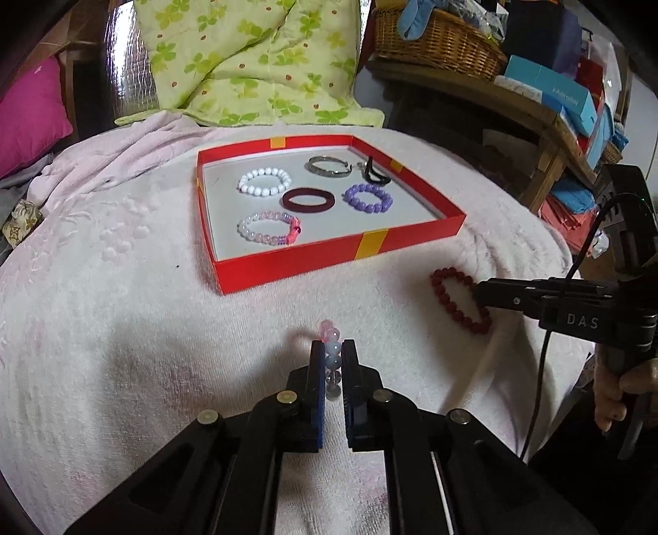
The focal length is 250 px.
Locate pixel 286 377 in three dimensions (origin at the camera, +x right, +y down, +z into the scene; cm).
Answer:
(-2.6, 5.7, 14.4)

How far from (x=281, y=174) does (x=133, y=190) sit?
0.231 metres

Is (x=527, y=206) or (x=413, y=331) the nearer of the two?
(x=413, y=331)

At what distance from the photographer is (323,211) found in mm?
255

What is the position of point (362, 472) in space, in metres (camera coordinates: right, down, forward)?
(0.019, 0.106, 0.111)

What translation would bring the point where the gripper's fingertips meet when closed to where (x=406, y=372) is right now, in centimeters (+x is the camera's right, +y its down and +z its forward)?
(5.1, 2.5, 2.3)

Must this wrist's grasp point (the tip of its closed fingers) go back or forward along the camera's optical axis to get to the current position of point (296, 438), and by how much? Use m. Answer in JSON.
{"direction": "back", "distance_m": 0.068}

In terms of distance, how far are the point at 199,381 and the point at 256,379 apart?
0.037 m

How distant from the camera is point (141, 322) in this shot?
149mm

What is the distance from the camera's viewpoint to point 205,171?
0.303 m

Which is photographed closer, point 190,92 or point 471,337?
point 471,337

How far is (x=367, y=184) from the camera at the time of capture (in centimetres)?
29.4

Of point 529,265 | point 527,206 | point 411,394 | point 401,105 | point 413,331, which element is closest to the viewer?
point 411,394

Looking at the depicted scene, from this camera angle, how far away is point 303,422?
69 millimetres

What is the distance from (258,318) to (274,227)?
0.096 m

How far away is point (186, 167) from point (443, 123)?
1049 millimetres

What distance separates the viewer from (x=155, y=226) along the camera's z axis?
0.737 ft

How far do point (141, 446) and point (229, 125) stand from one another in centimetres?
66.9

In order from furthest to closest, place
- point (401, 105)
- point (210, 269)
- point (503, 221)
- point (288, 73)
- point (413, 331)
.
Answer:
point (401, 105)
point (288, 73)
point (503, 221)
point (210, 269)
point (413, 331)

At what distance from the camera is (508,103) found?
36.7 cm

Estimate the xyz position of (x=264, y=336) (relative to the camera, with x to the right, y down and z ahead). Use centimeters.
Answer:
(-4.2, 3.6, 16.0)

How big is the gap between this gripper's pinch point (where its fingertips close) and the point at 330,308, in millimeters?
53

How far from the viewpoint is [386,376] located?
0.494 feet

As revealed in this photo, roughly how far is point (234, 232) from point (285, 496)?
21.1 centimetres

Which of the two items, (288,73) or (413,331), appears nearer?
(413,331)

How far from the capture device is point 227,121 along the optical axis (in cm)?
52.1

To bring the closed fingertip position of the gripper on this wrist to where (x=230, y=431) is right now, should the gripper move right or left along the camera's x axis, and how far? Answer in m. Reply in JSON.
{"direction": "left", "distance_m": 0.030}
